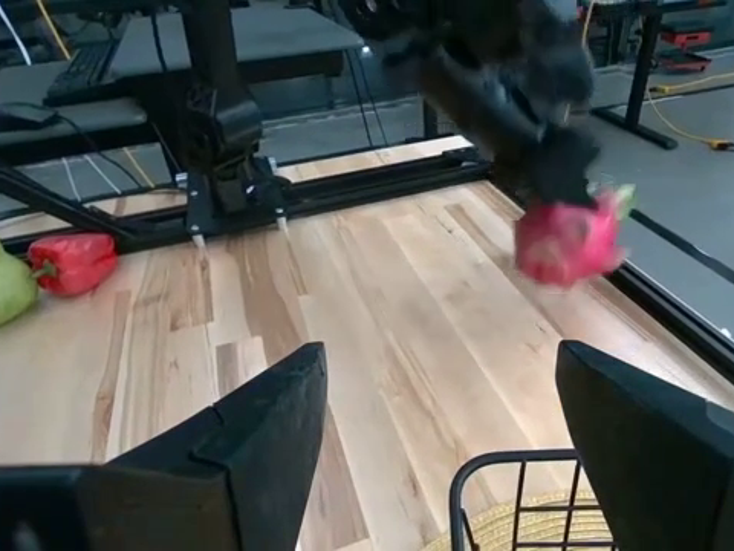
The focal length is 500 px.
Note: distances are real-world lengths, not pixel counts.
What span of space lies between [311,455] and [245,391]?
0.020 meters

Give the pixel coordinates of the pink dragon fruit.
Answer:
(571, 239)

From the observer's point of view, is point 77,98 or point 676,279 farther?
point 676,279

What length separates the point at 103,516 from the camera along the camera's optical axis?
0.039 meters

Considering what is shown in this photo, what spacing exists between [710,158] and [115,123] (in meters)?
2.971

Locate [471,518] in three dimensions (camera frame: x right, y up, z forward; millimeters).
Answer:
(70, -161, 324)

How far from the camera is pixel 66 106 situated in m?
0.967

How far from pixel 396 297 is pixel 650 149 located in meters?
2.911

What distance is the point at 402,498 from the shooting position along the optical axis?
342 millimetres

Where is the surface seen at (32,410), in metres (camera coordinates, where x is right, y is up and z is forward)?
(-0.283, -0.115, 0.441)

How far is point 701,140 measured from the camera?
2.844m

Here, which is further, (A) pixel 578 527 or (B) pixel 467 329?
(B) pixel 467 329

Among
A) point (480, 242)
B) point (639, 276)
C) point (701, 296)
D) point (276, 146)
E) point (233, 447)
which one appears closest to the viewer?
point (233, 447)

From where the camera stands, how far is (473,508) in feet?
1.082

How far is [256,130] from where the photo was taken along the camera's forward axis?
616 millimetres

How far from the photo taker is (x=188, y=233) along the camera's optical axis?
0.638 meters

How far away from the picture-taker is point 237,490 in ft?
0.204

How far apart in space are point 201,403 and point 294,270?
0.197 meters
